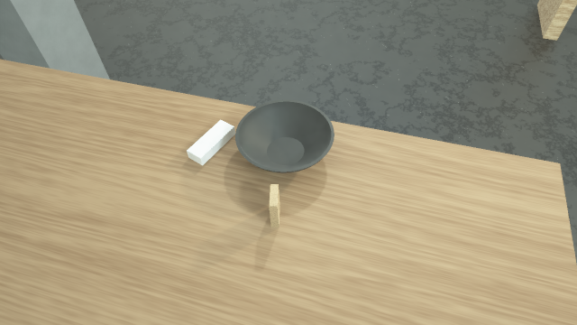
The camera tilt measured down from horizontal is 50 degrees.
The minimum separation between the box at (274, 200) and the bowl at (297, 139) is 0.030 meters.
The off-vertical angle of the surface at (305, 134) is 52 degrees.
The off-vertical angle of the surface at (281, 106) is 35 degrees.
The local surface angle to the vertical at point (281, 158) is 90 degrees.
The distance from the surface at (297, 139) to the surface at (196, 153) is 0.171 meters.
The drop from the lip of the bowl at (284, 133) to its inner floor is 0.043 meters.
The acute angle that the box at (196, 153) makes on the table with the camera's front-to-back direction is 36 degrees.
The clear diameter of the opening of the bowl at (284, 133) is 0.149 meters.
